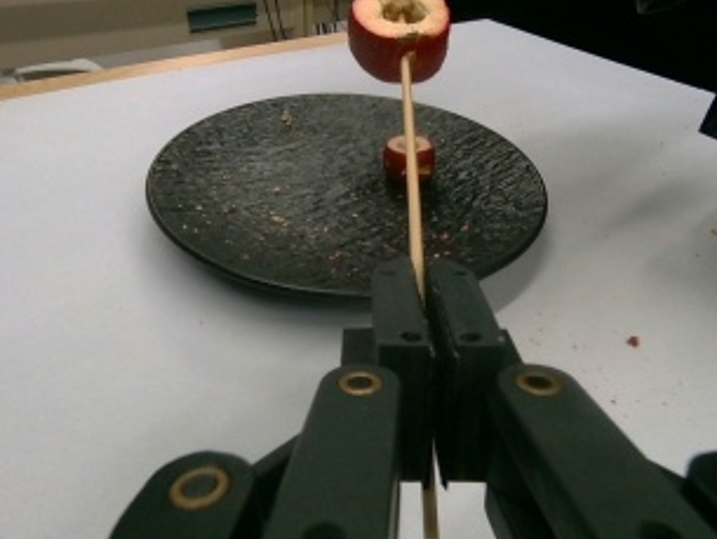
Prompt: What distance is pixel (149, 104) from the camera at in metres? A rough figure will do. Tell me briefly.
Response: The camera is 0.38 metres from pixel (149, 104).

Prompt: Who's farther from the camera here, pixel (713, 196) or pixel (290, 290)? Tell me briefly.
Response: Farther: pixel (713, 196)

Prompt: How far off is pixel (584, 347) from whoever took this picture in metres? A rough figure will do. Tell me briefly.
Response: Maybe 0.21 metres.

